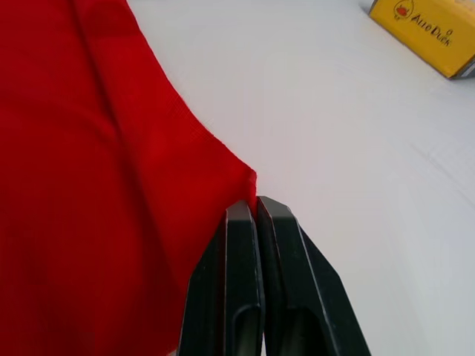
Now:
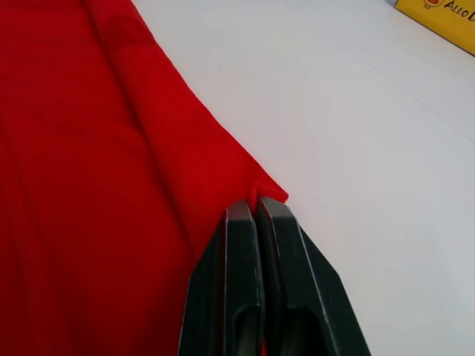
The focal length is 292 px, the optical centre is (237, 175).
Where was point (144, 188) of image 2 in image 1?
[111, 170]
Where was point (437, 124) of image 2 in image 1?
[388, 129]
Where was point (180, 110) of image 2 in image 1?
[149, 103]
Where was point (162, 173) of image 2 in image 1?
[129, 159]
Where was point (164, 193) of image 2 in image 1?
[129, 176]
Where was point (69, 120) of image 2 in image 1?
[44, 105]
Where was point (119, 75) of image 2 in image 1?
[94, 65]
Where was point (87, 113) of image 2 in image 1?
[61, 100]
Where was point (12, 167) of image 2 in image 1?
out of view
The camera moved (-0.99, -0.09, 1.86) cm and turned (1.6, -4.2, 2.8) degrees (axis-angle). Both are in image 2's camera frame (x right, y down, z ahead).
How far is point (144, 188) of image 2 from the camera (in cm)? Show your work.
Same point in image 1: (111, 170)
Lens distortion: small
Without the rotation = (111, 170) rotated by (-1.6, 4.2, -2.8) degrees = (136, 184)
Parallax in x = 136 - 144 = -8 px, too small to triangulate
Depth by eye ≈ 12.0 cm
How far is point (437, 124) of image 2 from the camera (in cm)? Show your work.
Same point in image 1: (388, 129)
Lens distortion: small
Without the rotation = (388, 129) rotated by (-1.6, 4.2, -2.8) degrees = (413, 127)
Parallax in x = 413 - 437 = -24 px
Pixels from centre = 413 - 237 = 176 px
Depth = (focal length × move right - pixels from centre × move ahead) / parallax = (292 × (-0.99) - 176 × 1.86) / (-24) = (-289.08 - 327.36) / (-24) = -616.44 / (-24) = 25.7 cm
